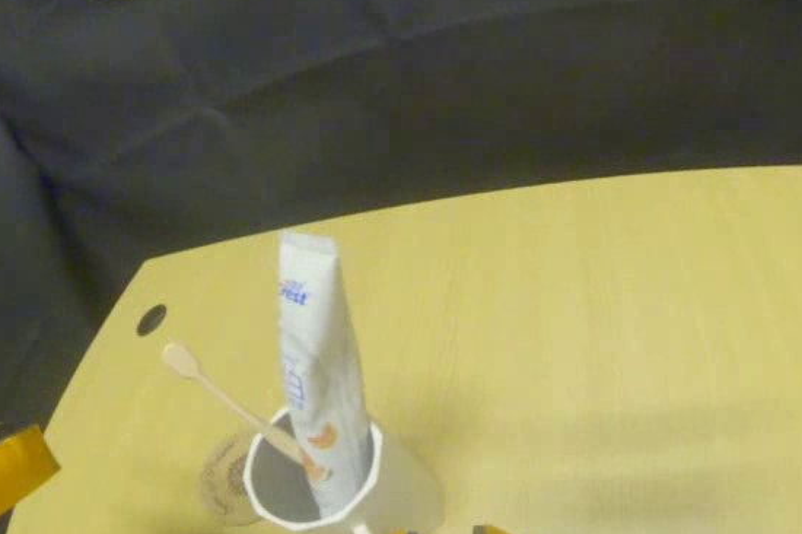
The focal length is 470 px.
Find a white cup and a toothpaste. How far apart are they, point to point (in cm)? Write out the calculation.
White cup: pixel (394, 504), depth ≈ 21.6 cm
Toothpaste: pixel (322, 382), depth ≈ 18.6 cm
Difference in the image plane ≈ 8.0 cm
Depth difference = 21.6 - 18.6 = 3.0 cm
Total distance = √(difference in the image plane² + depth difference²) = √(8.0² + 3.0²) = 8.5 cm
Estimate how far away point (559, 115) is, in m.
0.494
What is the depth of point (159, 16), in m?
0.439
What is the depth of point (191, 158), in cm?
65.6
